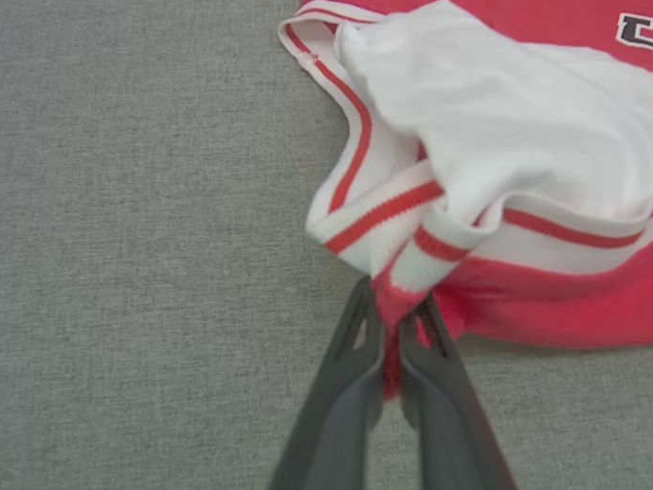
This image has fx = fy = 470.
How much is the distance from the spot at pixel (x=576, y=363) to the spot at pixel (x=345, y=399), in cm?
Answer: 12.3 cm.
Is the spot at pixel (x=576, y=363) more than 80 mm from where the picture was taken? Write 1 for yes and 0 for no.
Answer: 1
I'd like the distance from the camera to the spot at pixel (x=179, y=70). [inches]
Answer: 8.5 in.
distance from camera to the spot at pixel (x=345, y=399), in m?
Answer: 0.071 m.
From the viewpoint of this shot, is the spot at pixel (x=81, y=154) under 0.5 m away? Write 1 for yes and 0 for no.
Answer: 1
